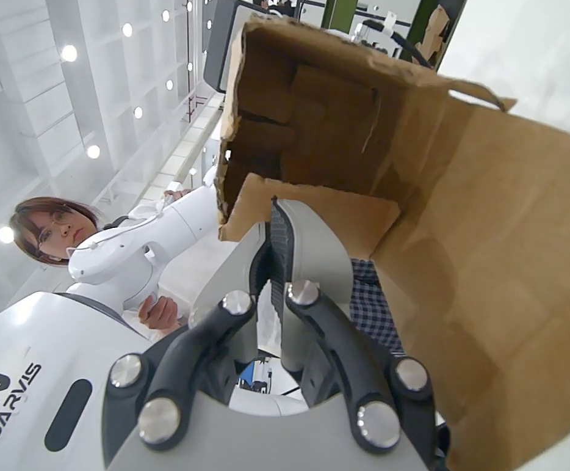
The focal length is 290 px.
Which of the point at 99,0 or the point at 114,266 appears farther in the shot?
the point at 99,0

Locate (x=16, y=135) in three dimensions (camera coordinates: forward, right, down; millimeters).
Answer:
(3592, -3614, -1332)

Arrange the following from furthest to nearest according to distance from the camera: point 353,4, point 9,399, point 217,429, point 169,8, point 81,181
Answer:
point 169,8
point 81,181
point 353,4
point 9,399
point 217,429

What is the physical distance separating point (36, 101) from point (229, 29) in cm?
496.9

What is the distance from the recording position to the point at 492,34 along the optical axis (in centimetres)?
35.6

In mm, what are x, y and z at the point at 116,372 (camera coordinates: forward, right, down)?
(70, -42, 34)

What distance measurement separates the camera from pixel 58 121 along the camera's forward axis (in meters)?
3.940

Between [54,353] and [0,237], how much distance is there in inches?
185.19

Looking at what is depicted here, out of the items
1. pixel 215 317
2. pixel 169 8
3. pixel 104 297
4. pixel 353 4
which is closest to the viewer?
pixel 215 317

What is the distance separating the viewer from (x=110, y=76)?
453.3cm

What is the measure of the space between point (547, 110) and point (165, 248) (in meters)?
0.559

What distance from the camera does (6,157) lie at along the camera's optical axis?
351.1cm

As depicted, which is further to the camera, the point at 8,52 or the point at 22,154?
the point at 22,154

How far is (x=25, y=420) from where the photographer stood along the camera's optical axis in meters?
0.262

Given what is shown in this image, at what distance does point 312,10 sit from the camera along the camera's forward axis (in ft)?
4.236

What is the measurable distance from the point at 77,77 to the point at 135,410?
5.540m

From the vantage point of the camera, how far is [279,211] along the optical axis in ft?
0.367

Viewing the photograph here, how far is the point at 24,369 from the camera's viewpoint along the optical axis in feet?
0.937

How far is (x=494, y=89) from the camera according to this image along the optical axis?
0.349 metres

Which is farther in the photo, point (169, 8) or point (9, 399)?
point (169, 8)

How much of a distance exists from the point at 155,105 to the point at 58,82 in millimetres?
2192

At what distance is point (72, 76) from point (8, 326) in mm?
5239

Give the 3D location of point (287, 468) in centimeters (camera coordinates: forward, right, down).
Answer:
(5.3, 0.0, 4.3)
